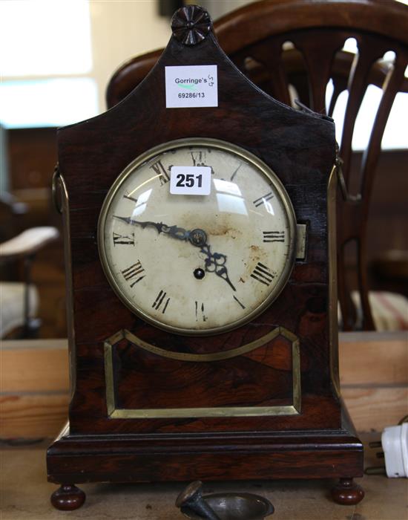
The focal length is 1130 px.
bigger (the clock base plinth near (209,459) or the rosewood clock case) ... The rosewood clock case
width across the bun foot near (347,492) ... 32 mm
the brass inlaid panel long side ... 192 mm
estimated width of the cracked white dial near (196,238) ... 191 mm
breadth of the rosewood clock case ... 259 mm
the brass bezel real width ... 192 mm
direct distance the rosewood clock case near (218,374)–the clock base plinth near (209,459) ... 84 mm
